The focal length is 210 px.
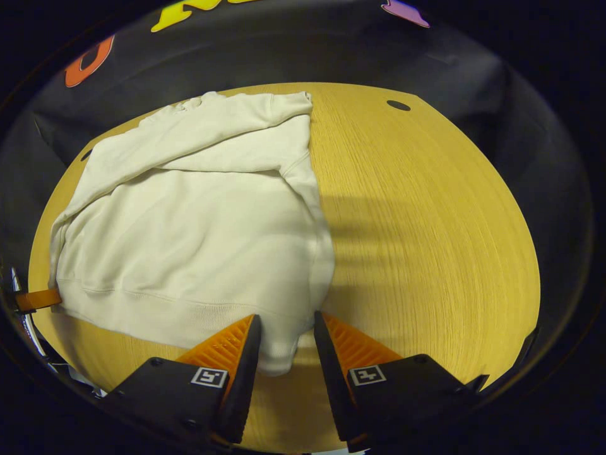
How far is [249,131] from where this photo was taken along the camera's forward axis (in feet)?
0.787

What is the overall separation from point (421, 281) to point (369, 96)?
1.464ft

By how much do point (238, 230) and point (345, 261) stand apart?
0.309 ft

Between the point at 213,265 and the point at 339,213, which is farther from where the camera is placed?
the point at 339,213

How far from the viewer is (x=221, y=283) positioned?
13.7 cm

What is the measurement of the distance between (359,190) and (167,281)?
0.205 m

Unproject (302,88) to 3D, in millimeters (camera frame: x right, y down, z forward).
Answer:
(6, -368, 371)

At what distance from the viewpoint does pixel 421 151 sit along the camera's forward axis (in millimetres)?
247

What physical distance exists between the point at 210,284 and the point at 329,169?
0.177 m

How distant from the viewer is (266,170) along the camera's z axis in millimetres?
203

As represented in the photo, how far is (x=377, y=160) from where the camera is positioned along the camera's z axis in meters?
0.228

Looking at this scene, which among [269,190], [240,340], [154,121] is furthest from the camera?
[154,121]

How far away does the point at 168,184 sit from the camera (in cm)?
19.1

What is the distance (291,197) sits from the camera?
0.185 metres

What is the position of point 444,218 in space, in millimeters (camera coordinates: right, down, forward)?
(156, -13, 185)

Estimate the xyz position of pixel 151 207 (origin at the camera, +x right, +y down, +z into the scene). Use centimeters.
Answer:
(-16.1, -2.6, 17.3)

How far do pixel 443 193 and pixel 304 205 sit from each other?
0.579 feet

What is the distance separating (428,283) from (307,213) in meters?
0.131

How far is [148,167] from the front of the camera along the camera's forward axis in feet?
0.649

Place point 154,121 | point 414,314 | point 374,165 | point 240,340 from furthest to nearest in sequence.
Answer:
point 154,121 → point 374,165 → point 414,314 → point 240,340

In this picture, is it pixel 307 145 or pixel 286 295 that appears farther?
pixel 307 145

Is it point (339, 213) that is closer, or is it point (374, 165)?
point (339, 213)

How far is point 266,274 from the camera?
5.64 inches
